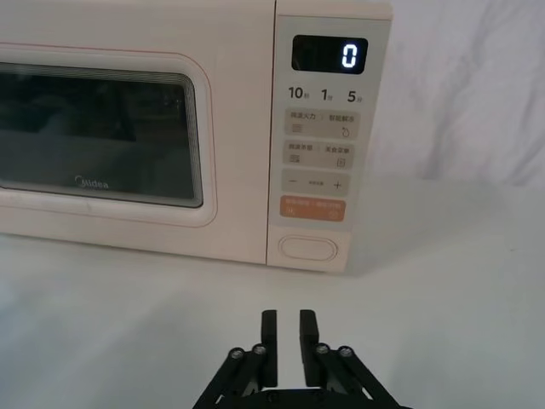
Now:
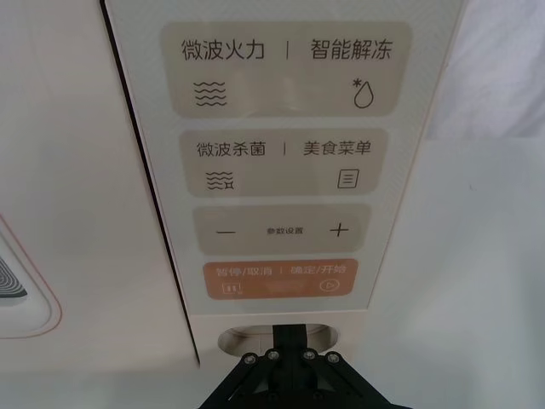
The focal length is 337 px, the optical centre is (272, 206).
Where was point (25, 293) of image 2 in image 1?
[202, 205]
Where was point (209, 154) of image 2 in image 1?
[292, 148]
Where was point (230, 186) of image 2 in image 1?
[298, 161]
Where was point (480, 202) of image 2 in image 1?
[452, 218]
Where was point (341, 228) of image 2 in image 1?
[338, 184]
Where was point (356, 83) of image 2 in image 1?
[343, 128]
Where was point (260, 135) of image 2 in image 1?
[310, 143]
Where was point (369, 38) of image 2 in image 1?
[347, 115]
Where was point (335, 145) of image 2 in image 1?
[336, 149]
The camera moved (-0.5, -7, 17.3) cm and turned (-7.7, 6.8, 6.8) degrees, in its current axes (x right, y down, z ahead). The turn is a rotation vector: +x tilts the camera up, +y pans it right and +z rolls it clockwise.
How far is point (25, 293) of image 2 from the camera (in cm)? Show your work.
Same point in image 1: (202, 205)
Lens distortion: small
Without the rotation = (202, 205) rotated by (7.7, -6.8, -6.8) degrees = (156, 170)
Disparity in x = 156 - 25 = 131 px
Pixels from centre = 156 - 272 = -116 px
Depth = (focal length * move right - pixels from centre * move ahead) / disparity = (337 * (-0.5) - (-116) * 17.3) / 131 = (-168.5 - (-2006.8)) / 131 = 1838.3 / 131 = 14.0 cm
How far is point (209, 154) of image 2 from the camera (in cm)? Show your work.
Same point in image 1: (292, 148)
Lens distortion: small
Without the rotation = (292, 148) rotated by (7.7, -6.8, -6.8) degrees = (242, 100)
Disparity in y = 100 - 154 = -54 px
Pixels from centre = 100 - 206 = -106 px
Depth = (focal length * move down - pixels from centre * move ahead) / disparity = (337 * (-7) - (-106) * 17.3) / (-54) = (-2359 - (-1833.8)) / (-54) = -525.2 / (-54) = 9.7 cm
